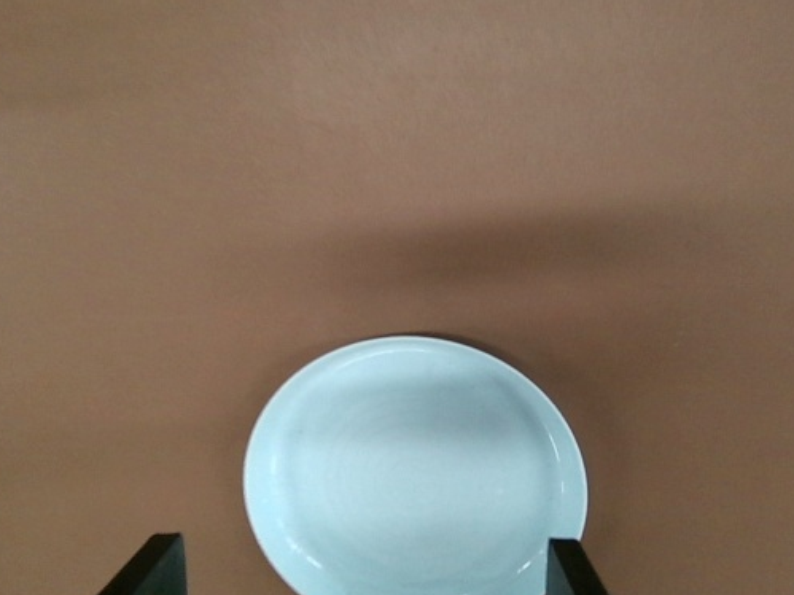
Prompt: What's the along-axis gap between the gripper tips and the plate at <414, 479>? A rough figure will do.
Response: 176 mm.

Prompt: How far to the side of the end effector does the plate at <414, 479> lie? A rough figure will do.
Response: 13 mm to the right.

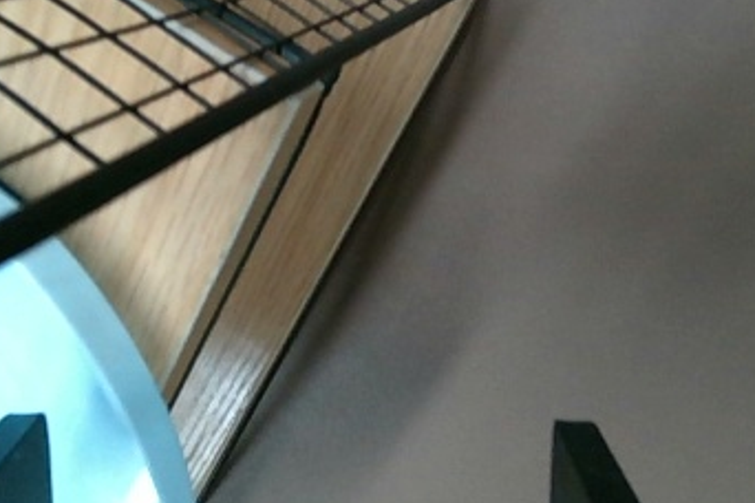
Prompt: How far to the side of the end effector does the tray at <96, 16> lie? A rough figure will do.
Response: 32 mm to the left.

